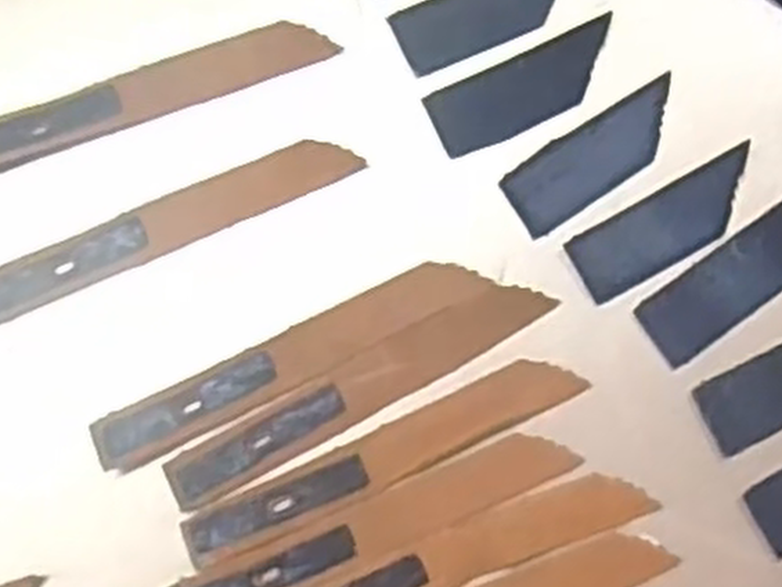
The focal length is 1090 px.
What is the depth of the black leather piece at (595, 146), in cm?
34.5
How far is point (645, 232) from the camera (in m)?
0.340
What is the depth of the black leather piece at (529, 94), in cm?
34.9
